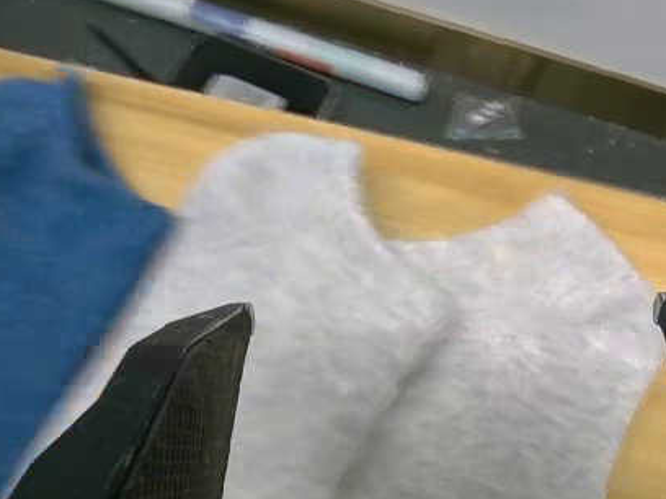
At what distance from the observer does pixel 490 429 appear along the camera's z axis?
0.564 feet

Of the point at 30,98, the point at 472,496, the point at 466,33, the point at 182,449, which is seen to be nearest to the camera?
the point at 182,449

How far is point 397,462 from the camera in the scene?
16.7 cm

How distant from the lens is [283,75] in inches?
37.90

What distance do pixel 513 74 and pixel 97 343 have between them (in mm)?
924

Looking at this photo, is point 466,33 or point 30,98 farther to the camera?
point 466,33

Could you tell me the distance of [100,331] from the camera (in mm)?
173

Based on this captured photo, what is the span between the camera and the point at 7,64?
216 millimetres

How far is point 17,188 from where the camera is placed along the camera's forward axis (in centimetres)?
18.5

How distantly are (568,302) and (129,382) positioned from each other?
14.5cm

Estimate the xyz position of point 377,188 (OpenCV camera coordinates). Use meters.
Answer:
(0.015, -0.019, 0.204)

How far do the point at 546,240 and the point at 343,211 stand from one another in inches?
2.50

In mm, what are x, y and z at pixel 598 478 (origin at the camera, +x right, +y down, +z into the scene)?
(72, 63, 166)

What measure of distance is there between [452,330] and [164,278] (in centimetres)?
8.3

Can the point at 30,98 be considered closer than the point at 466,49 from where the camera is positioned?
Yes

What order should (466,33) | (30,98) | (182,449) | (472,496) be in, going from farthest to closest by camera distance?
(466,33)
(30,98)
(472,496)
(182,449)

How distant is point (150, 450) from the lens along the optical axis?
0.068 m

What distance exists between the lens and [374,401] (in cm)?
16.6

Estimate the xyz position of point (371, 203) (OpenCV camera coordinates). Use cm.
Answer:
(1.3, -1.4, 20.2)

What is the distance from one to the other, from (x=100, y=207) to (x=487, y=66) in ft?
2.948

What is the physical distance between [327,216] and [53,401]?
86 millimetres

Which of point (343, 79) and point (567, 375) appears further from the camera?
point (343, 79)

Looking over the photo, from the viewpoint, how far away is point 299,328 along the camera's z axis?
0.180 m
